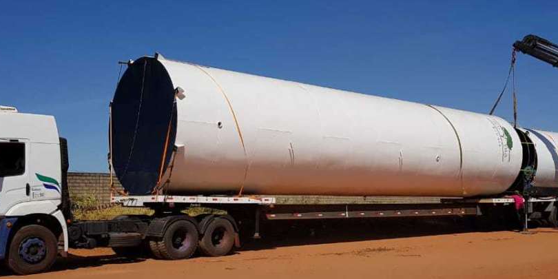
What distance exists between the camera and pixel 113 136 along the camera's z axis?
15.9 metres

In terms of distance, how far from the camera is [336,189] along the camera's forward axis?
57.4ft

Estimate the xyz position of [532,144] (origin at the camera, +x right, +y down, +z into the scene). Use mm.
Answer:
(9466, 177, 23604)

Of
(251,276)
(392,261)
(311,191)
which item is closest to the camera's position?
(251,276)

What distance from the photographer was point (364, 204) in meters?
17.9

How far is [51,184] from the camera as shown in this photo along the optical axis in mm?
12353

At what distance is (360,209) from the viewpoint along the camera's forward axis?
1773 cm

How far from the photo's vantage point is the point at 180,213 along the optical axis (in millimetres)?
14381

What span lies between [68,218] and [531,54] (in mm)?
20547

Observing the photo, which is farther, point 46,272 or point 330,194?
point 330,194

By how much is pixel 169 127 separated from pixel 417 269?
19.3 feet

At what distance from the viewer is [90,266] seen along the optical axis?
43.1 feet

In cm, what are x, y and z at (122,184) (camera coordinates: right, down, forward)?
(-367, 108, 1561)

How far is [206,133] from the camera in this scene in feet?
46.3

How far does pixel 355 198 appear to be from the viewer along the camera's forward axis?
19.9 metres

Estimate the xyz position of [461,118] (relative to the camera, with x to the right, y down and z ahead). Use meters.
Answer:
(6.05, -0.69, 21.19)

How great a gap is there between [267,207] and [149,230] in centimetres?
319

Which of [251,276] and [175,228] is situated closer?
[251,276]

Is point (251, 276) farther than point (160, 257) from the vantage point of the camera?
No

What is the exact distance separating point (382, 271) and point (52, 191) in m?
6.31

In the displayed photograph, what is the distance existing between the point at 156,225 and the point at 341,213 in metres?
5.54

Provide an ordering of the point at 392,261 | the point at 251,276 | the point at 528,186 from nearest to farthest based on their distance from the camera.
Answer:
1. the point at 251,276
2. the point at 392,261
3. the point at 528,186

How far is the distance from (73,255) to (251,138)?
190 inches
